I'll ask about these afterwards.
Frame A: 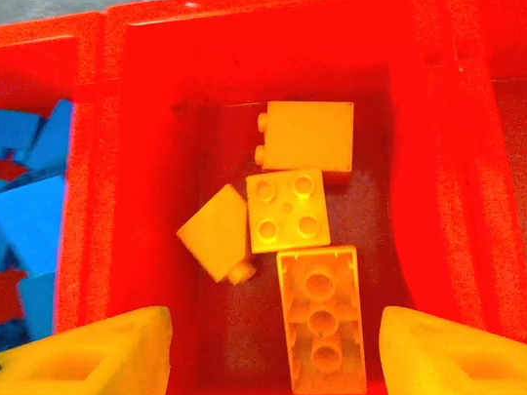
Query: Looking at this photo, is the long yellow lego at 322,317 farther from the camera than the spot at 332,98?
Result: No
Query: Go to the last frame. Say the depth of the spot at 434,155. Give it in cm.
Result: 11.2cm
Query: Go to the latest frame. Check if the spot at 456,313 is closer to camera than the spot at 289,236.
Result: Yes
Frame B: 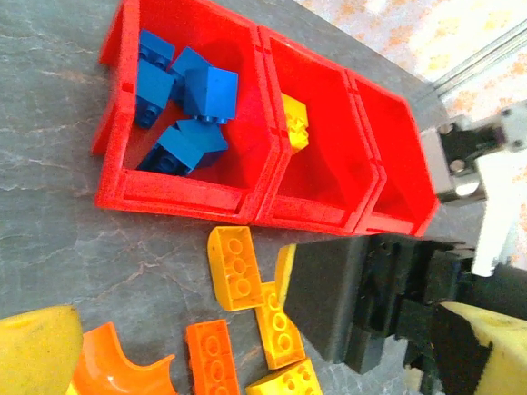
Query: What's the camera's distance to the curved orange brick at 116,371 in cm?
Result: 19.8cm
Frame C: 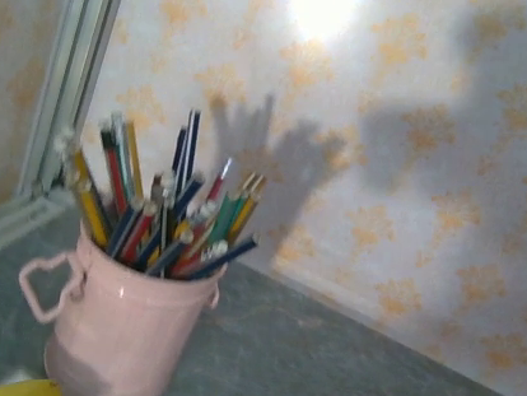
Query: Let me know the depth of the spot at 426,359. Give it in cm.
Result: 54.7cm
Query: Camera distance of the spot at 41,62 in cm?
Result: 51.1cm
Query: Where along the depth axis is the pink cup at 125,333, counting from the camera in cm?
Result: 31.1cm
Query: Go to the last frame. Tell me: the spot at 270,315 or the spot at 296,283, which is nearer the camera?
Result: The spot at 270,315
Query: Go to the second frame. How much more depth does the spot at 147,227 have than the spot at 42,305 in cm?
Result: 6.0cm
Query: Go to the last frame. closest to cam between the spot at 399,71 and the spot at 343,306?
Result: The spot at 399,71
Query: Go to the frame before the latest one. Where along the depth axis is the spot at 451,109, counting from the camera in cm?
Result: 84.0cm
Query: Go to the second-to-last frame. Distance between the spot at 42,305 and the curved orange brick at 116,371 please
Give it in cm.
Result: 5.9cm
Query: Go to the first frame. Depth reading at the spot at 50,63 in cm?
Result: 16.1cm
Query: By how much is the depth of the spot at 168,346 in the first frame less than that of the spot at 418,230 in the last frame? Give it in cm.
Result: 44.8cm
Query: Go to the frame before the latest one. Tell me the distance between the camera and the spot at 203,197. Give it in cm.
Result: 25.9cm
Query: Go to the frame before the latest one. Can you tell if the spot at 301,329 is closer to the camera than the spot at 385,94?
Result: Yes
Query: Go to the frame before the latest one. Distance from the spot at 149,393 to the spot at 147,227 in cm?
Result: 11.1cm
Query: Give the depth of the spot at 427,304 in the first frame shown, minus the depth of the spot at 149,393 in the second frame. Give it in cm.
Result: -8.2cm
